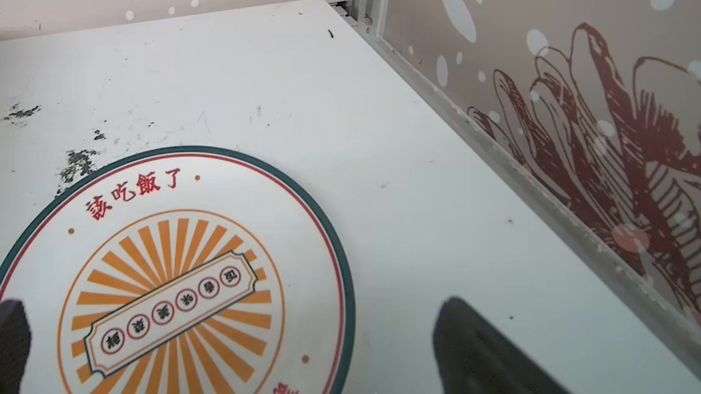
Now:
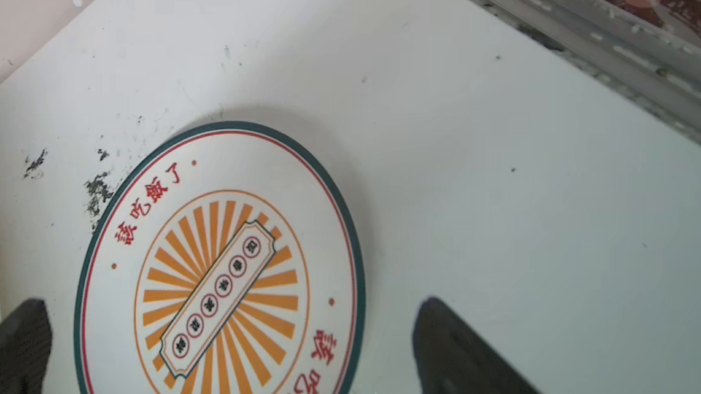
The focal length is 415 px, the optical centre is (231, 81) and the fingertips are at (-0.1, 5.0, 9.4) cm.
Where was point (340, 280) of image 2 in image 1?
[322, 342]
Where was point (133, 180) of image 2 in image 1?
[128, 164]
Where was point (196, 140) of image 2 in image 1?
[210, 158]
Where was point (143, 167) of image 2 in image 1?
[145, 158]
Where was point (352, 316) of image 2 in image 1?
[327, 381]
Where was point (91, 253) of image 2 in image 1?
[49, 211]
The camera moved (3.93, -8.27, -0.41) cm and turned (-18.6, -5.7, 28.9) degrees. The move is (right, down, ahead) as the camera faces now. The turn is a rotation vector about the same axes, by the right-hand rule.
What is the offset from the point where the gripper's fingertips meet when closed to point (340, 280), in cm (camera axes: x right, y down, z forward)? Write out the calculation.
Same point in image 1: (322, 342)
Lens distortion: small
Corrected for the turn = (322, 342) rotated by (18.6, 5.7, -28.9) degrees = (428, 115)
Shift in y = 115 - 280 = -165 px
Pixels from centre = 115 - 81 = 34 px
Depth = (focal length * move down - pixels from centre * move ahead) / shift = (415 * (-8.27) - 34 * (-0.41)) / (-165) = (-3432.05 - (-13.94)) / (-165) = -3418.11 / (-165) = 20.7 cm
Right of the camera ≈ 5.4 cm
Down from the camera ≈ 9.3 cm
Offset = (right, down, depth) - fingertips = (5.4, 9.3, 20.7) - (-0.1, 5.0, 9.4) = (5.5, 4.3, 11.3) cm
Between the fingers? no
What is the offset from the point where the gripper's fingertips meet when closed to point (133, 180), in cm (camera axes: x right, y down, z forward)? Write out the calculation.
Same point in image 1: (128, 164)
Lens distortion: small
Corrected for the turn = (128, 164) rotated by (18.6, 5.7, -28.9) degrees = (189, 61)
Shift in y = 61 - 180 = -119 px
Pixels from centre = 61 - 81 = -20 px
Depth = (focal length * move down - pixels from centre * move ahead) / shift = (415 * (-8.27) - (-20) * (-0.41)) / (-119) = (-3432.05 - 8.2) / (-119) = -3440.25 / (-119) = 28.9 cm
Right of the camera ≈ -6.8 cm
Down from the camera ≈ 6.4 cm
Offset = (right, down, depth) - fingertips = (-6.8, 6.4, 28.9) - (-0.1, 5.0, 9.4) = (-6.7, 1.4, 19.5) cm
Between the fingers? no
